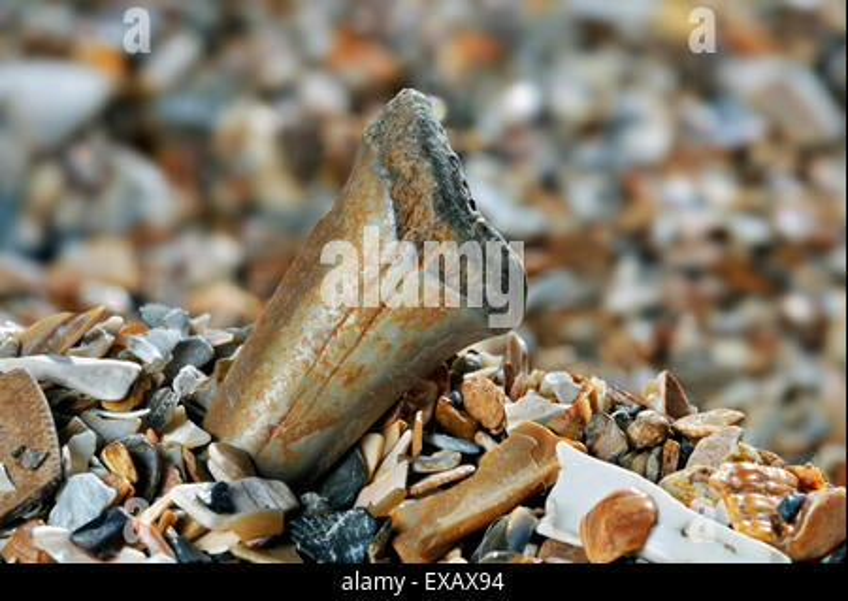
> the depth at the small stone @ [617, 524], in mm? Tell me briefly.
The camera is separated from the small stone @ [617, 524] by 123 millimetres.
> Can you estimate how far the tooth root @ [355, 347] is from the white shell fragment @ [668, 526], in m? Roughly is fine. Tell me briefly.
The distance from the white shell fragment @ [668, 526] to the tooth root @ [355, 347] is 0.03 metres.
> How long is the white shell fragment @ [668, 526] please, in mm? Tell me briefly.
The span of the white shell fragment @ [668, 526] along its longest direction is 22 millimetres.
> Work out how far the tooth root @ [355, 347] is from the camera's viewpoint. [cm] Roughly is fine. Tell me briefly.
The tooth root @ [355, 347] lies at roughly 13 centimetres from the camera.
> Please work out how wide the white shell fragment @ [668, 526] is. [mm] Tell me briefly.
Width-wise, the white shell fragment @ [668, 526] comes in at 6 millimetres.
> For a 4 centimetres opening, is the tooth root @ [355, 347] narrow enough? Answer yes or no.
yes
